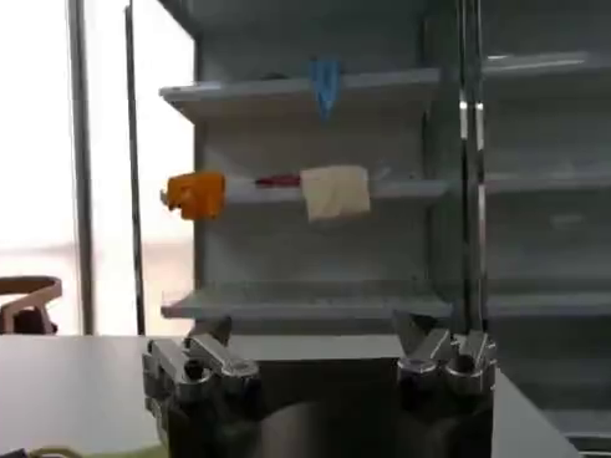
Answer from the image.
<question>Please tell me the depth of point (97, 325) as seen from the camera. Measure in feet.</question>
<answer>Point (97, 325) has a depth from the camera of 6.5 feet.</answer>
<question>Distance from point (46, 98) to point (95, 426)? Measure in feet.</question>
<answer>Taking depth into account, point (95, 426) and point (46, 98) are 6.9 feet apart.</answer>
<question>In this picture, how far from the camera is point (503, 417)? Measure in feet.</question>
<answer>The z-distance from the camera to point (503, 417) is 1.3 feet.</answer>
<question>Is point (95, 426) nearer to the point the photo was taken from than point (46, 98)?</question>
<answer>Yes.</answer>
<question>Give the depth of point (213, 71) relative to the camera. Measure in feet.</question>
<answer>Point (213, 71) lies at roughly 5.6 feet from the camera.</answer>
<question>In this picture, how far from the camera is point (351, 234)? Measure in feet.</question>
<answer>Looking through the camera, point (351, 234) is about 5.2 feet away.</answer>
